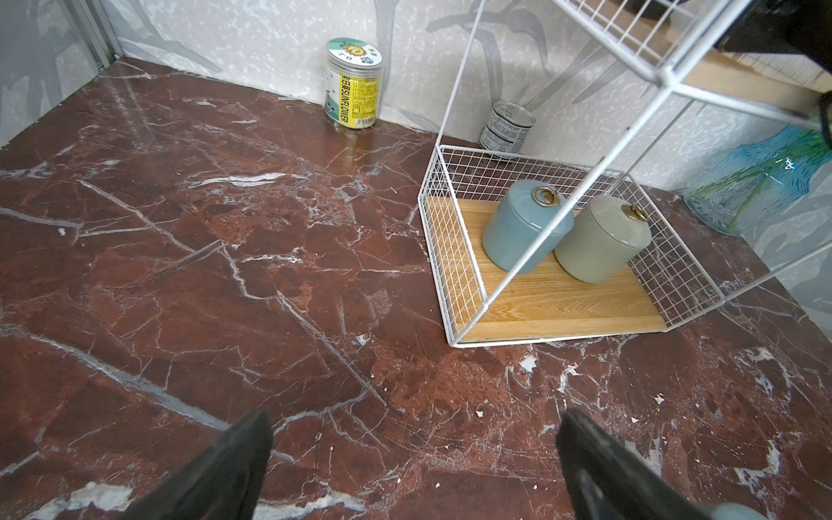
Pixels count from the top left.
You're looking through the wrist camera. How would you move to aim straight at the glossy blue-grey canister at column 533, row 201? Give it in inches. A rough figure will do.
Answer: 5 inches right, 0 inches up.
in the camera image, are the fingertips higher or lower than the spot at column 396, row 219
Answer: Lower.
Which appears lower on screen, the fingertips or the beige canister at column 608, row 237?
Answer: The fingertips.
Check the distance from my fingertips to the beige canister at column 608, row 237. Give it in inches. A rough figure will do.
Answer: 12 inches.
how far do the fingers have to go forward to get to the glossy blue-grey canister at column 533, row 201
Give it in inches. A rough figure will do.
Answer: 9 inches.
